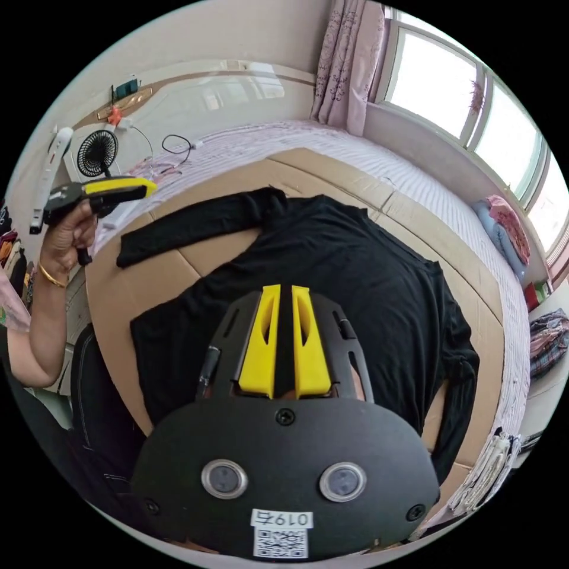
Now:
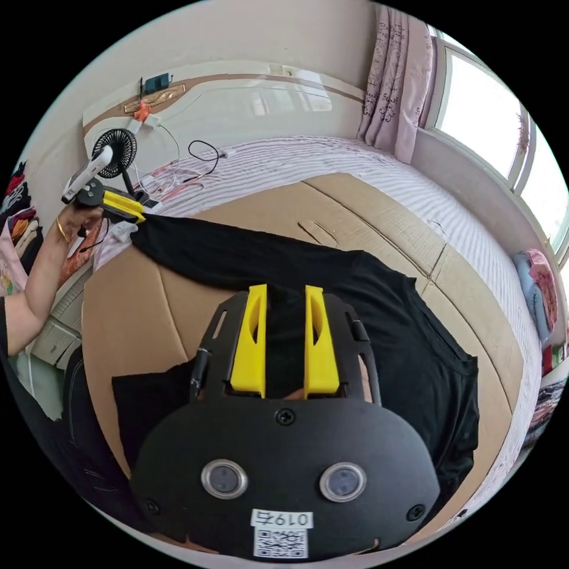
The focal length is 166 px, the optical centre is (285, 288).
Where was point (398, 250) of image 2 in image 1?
[350, 195]
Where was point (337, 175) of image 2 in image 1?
[295, 150]
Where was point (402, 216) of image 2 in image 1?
[352, 174]
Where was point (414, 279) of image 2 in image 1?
[365, 210]
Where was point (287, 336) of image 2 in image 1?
[276, 246]
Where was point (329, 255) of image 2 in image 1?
[296, 200]
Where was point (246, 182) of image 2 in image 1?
[218, 165]
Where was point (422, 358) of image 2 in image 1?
[383, 256]
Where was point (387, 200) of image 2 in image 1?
[339, 164]
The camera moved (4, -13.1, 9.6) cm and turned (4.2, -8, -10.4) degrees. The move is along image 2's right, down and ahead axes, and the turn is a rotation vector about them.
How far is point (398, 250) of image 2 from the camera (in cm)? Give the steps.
Same point in image 1: (350, 195)
Lens distortion: too large to triangulate
Estimated depth ~ 38.3 cm
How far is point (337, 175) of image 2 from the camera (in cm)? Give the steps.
Same point in image 1: (295, 150)
Lens distortion: too large to triangulate
Estimated depth ~ 60.2 cm
